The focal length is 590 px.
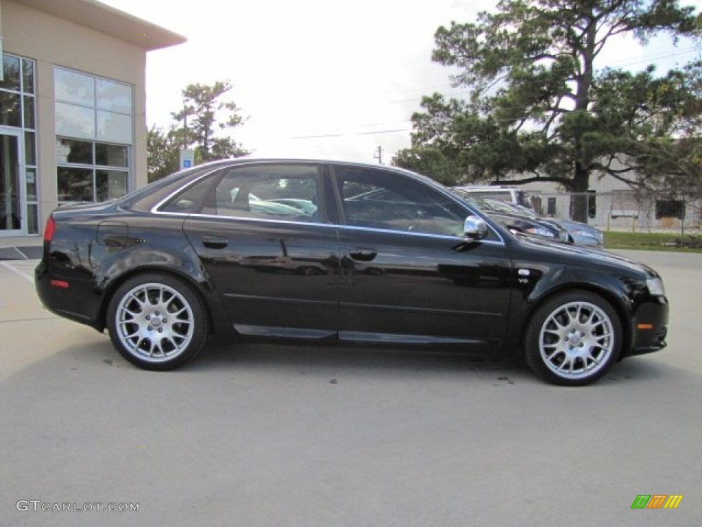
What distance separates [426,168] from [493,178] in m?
13.7

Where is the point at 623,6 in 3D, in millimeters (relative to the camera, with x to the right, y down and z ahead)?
(12827, -12084, 28000)

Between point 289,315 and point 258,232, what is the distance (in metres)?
0.68

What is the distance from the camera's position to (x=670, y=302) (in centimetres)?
845

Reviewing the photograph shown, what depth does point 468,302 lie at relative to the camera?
4484 millimetres

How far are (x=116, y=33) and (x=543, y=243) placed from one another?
18183 mm

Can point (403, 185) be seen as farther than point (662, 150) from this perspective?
No

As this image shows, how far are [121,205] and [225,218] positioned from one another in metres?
0.90

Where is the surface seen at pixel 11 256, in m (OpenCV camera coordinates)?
(-7.11, -0.14, 12.45)

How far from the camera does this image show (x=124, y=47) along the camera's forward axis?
63.9 feet

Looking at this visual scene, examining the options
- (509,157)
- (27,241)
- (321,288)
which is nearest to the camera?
(321,288)

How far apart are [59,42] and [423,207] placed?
55.0ft

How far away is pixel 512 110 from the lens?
27.6 meters

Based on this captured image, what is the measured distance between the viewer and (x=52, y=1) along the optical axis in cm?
1628

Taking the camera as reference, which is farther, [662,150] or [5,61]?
[662,150]

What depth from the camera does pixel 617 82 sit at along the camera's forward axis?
27.5 m

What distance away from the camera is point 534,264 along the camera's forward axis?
449 cm

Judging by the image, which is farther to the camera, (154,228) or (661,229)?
(661,229)

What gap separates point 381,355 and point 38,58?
16.1 metres

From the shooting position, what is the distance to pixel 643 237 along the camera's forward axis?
2466 centimetres

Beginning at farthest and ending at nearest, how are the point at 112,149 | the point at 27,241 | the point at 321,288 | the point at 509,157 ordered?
1. the point at 509,157
2. the point at 112,149
3. the point at 27,241
4. the point at 321,288

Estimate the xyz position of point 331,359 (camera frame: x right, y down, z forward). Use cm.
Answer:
(-17, 83, 512)

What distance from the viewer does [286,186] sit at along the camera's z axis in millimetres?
4750
